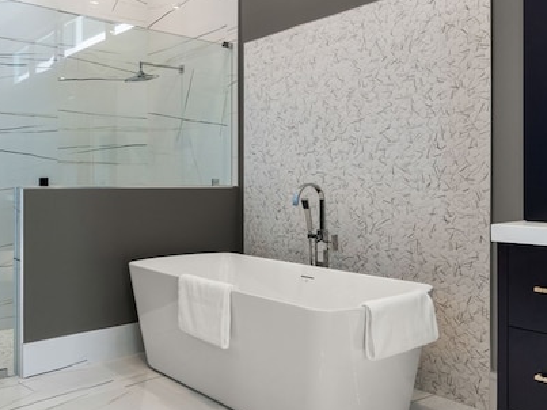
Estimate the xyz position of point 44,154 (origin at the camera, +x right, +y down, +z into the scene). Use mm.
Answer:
(-1294, -287, 2969)

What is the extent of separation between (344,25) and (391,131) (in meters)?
0.68

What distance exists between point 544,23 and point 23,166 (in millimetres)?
2567

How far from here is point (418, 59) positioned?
2.68m

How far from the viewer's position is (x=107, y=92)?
319cm

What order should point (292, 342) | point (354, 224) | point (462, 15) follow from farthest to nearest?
1. point (354, 224)
2. point (462, 15)
3. point (292, 342)

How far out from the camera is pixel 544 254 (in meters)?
1.87

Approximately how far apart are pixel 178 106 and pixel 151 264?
1147mm

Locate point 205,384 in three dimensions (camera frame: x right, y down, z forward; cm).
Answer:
(-32, 85, 257)

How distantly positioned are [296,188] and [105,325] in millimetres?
1401

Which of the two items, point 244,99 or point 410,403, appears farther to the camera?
point 244,99

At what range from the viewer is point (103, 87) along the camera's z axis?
125 inches

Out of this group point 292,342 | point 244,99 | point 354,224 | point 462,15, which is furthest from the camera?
point 244,99

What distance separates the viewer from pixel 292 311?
2.04 meters

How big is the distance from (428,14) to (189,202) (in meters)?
1.78

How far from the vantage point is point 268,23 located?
11.5ft

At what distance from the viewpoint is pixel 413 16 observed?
2.70 m

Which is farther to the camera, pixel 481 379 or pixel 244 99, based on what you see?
pixel 244 99

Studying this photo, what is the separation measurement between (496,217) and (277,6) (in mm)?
1885

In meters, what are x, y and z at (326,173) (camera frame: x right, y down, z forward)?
(0.30, -0.18, 3.14)

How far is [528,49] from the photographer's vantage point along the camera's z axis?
209 cm

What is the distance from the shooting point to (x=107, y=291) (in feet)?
10.3

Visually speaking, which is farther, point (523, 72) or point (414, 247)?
point (414, 247)
